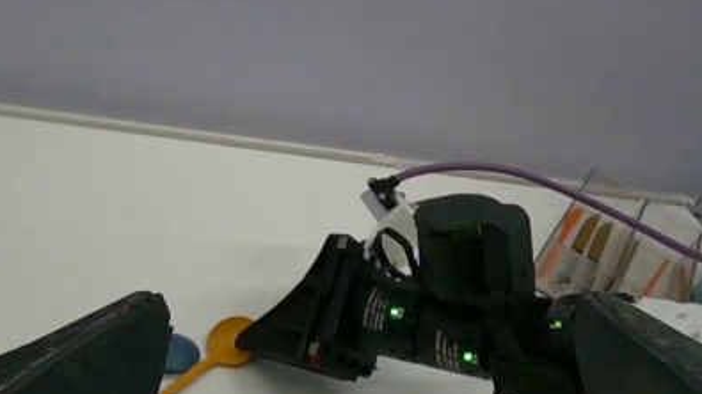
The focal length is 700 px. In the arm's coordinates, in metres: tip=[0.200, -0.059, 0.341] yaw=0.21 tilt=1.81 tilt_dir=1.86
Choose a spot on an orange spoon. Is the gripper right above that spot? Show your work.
Orange spoon: at (223, 352)
Where the gripper would land: below the picture
Error right in the picture ≈ -0.024 m
Error up in the picture ≈ 0.273 m
Picture right, in the arm's axes = (cos(yaw), sin(yaw)) = (cos(0.21), sin(0.21)) = (0.978, 0.208)
Picture up, in the arm's axes = (-sin(yaw), cos(yaw)) = (-0.208, 0.978)
Move = error right × picture right + error up × picture up = -0.024 × (0.978, 0.208) + 0.273 × (-0.208, 0.978) = (-0.080, 0.262) m
Target = tip + move = (0.200, -0.059) + (-0.080, 0.262) = (0.120, 0.203) m
Length of the move = √((-0.080)² + 0.262²) = 0.274 m
Lined up (within 0.02 m)? 0.274 ≥ 0.02, so no
